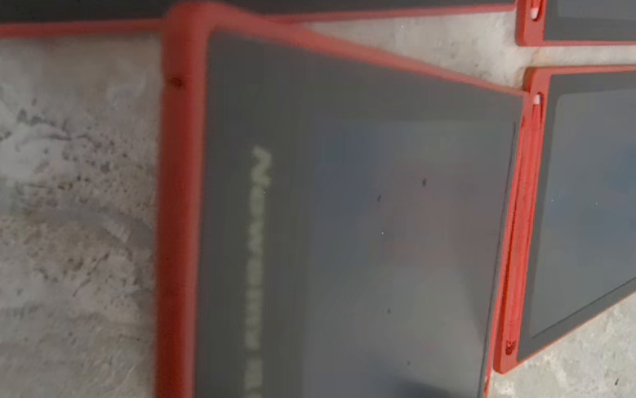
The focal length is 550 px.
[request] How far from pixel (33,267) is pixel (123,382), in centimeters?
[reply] roughly 4.1 cm
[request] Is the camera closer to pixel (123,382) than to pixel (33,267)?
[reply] no
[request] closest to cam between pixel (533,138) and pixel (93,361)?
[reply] pixel (93,361)
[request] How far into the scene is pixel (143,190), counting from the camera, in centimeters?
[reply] 14.1 cm from the camera.
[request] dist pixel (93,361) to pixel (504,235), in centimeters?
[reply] Roughly 17.8 cm.
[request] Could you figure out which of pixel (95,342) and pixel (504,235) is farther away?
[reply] Pixel (504,235), I'd say.
